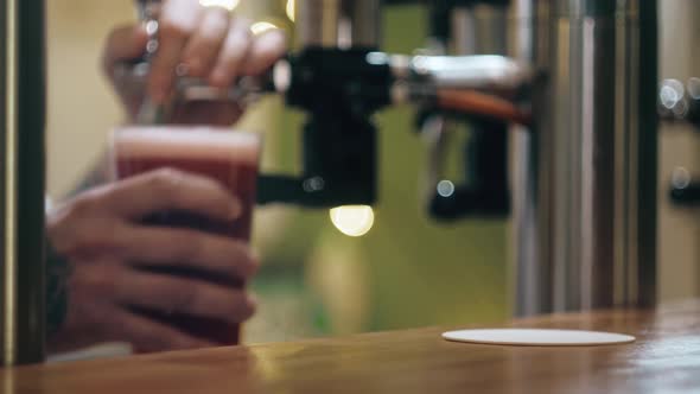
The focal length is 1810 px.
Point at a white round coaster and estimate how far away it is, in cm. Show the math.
Position in the image: (538, 338)
Edges: (443, 336), (635, 338)
Apparent span = √((635 − 443)² + (338 − 336)²) = 192 px
Real span ≈ 10.0 cm
Depth = focal length × real span ÷ apparent span = 1810 × 10.0 ÷ 192 = 94.3 cm
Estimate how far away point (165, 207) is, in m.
1.119
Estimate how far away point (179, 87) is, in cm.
117.5
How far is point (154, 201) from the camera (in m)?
1.119
